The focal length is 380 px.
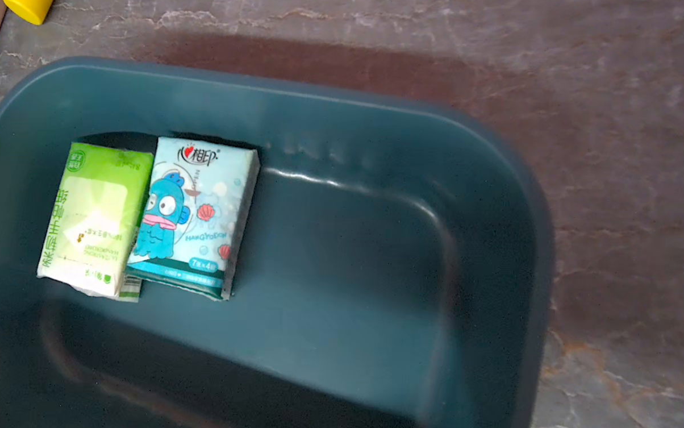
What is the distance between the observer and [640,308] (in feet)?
0.658

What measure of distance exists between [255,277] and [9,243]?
5.22 inches

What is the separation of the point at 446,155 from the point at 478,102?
7.4 cm

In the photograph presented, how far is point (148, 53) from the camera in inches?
9.29

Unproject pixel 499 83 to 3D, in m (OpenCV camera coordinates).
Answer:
(0.077, -0.061, 0.225)

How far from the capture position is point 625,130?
0.716 feet

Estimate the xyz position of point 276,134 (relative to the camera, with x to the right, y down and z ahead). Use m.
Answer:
(-0.033, -0.035, 0.183)

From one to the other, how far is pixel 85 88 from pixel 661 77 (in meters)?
0.276

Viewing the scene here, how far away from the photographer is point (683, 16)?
230 mm

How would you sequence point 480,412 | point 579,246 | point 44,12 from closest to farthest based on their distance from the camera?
point 480,412, point 579,246, point 44,12

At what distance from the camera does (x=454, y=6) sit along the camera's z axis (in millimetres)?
236

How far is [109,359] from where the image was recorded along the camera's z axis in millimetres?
190

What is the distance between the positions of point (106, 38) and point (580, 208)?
0.955 ft

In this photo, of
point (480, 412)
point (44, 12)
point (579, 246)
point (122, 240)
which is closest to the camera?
point (480, 412)

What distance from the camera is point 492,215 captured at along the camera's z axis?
0.535 ft

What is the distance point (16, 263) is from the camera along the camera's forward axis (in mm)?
174

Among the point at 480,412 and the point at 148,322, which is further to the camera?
the point at 148,322

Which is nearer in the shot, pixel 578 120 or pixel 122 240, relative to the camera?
pixel 122 240

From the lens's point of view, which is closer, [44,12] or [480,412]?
[480,412]

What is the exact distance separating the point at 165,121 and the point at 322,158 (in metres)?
0.085

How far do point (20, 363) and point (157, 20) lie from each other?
0.214 meters

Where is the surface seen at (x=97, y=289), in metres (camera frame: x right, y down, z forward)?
(-0.123, 0.035, 0.170)

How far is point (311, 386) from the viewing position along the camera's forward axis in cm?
18.9
